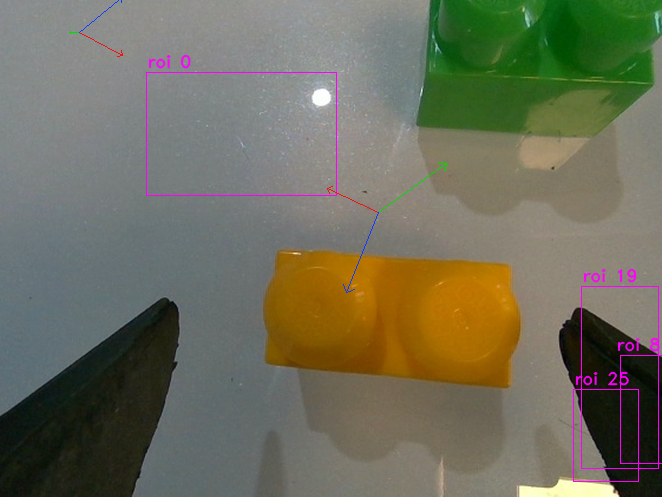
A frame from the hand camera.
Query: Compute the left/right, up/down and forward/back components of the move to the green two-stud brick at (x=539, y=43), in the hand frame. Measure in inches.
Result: Roughly 2.1 inches right, 1.8 inches up and 2.5 inches forward.
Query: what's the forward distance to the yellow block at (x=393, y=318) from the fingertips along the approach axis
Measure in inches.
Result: Close to 0.5 inches.
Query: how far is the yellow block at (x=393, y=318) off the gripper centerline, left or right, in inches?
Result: Close to 0.3 inches right.
